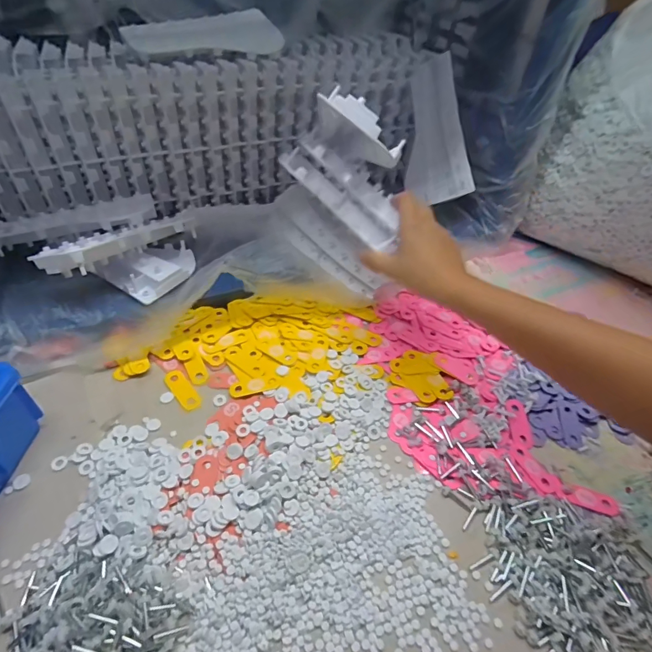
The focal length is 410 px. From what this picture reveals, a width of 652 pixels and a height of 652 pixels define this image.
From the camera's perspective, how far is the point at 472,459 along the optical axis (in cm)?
45.1

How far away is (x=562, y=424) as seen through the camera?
500 mm

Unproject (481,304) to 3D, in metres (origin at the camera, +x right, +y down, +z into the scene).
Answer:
(0.153, -0.021, 0.410)

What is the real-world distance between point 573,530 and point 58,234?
2.391 feet

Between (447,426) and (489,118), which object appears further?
(489,118)

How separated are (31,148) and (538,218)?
0.808 meters

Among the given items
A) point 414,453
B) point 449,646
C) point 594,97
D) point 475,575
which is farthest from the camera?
point 594,97

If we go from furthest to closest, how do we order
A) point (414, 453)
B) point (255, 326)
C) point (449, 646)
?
1. point (255, 326)
2. point (414, 453)
3. point (449, 646)

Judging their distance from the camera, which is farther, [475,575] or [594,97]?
[594,97]

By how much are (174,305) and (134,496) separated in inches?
10.11

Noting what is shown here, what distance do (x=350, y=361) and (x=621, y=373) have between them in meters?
0.301

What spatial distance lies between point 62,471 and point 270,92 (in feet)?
2.001

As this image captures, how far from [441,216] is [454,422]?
1.502 ft

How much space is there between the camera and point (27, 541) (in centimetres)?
38.8

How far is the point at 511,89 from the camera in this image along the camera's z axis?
63.7cm

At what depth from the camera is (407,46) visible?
2.585ft

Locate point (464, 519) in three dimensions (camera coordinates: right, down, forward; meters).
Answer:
(0.138, 0.194, 0.416)

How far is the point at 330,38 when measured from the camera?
2.556ft

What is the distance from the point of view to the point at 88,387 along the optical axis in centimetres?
50.8

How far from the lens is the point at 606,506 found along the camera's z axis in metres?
0.429

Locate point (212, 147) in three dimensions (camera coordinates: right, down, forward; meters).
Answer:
(-0.189, -0.296, 0.689)

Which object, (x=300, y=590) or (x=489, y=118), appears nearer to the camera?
(x=300, y=590)

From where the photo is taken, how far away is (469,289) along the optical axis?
424 mm
